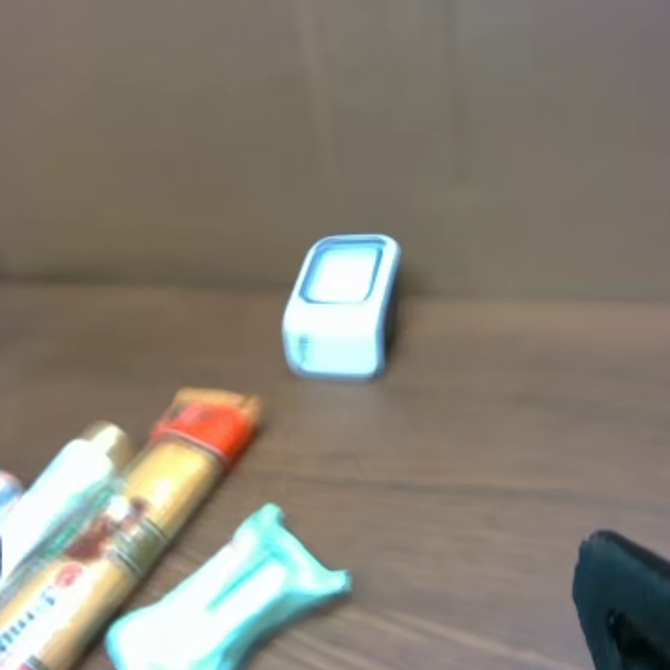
how far do the fingers have to go forward to get to the teal packet
Use mm. Answer: roughly 182 mm
how far is the teal packet off the gripper centerline, left or right? Use mm. Answer: 16 mm left
